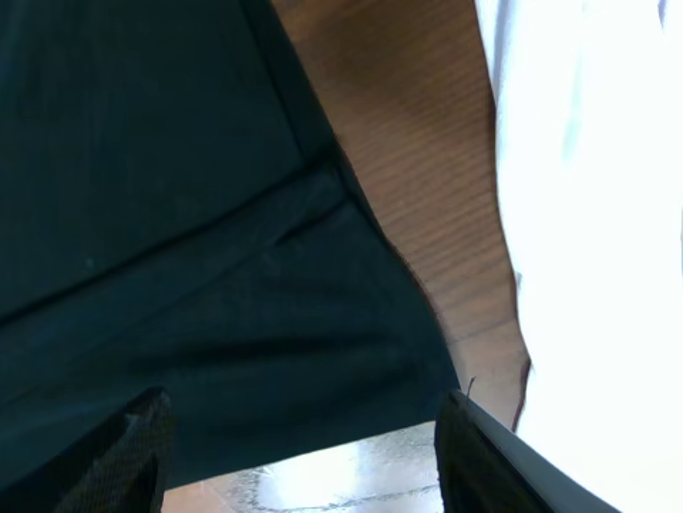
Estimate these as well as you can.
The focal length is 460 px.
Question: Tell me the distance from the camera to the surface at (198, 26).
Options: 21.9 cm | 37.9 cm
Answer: 21.9 cm

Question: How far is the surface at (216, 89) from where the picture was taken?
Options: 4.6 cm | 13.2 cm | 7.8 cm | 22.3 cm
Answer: 22.3 cm

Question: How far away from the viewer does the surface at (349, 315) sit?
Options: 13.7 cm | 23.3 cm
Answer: 23.3 cm

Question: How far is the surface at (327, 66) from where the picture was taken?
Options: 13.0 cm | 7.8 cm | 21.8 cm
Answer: 21.8 cm

